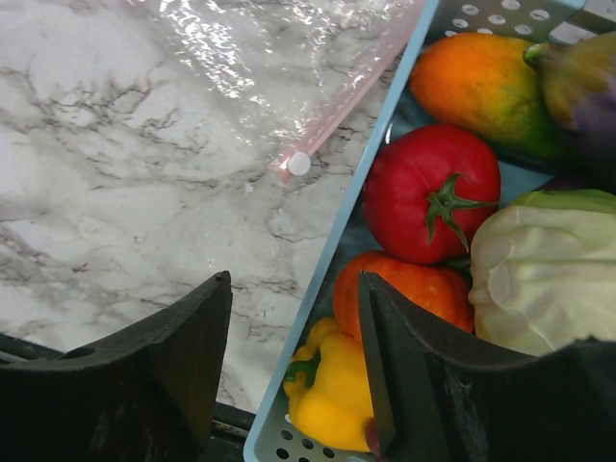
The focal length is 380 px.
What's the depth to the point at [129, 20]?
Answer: 0.26 metres
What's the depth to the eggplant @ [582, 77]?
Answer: 0.15 metres
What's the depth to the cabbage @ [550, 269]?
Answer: 0.15 metres
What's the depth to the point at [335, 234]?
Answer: 0.19 metres
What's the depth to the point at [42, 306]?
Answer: 0.31 metres
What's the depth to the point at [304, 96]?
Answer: 0.26 metres
